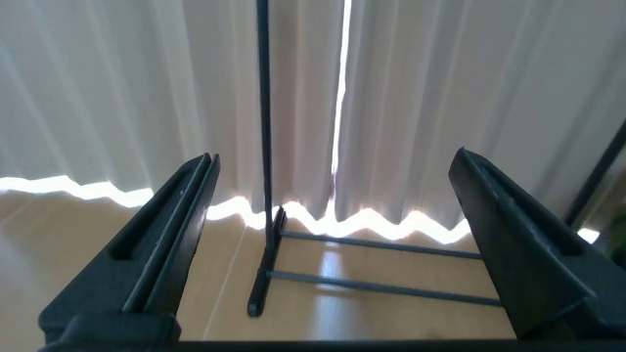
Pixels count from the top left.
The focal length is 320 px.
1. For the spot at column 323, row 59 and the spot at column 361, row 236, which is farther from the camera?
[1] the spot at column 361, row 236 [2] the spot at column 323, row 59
[1]
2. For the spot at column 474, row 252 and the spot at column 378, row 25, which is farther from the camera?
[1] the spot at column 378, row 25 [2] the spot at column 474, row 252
[2]
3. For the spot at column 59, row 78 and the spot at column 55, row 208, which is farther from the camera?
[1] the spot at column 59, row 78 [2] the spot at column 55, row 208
[2]
